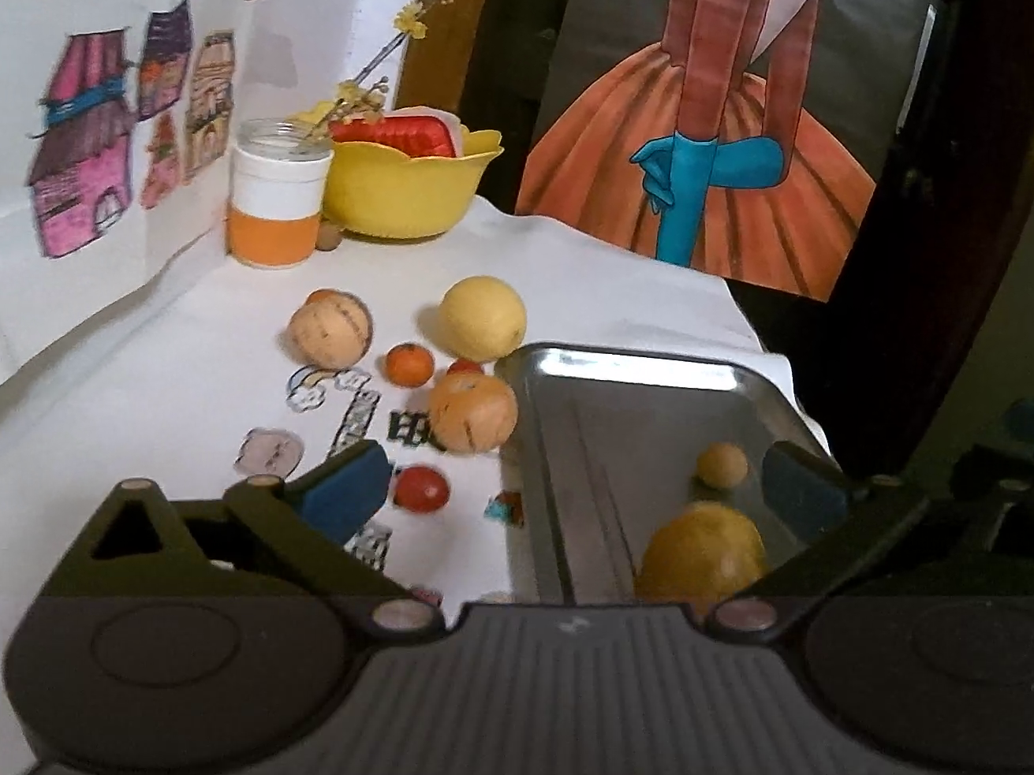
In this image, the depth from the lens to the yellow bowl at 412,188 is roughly 47.7cm.
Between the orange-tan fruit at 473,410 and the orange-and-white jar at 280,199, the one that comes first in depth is the orange-tan fruit.
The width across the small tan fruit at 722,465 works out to 3.0cm.
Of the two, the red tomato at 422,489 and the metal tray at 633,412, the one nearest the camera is the red tomato.
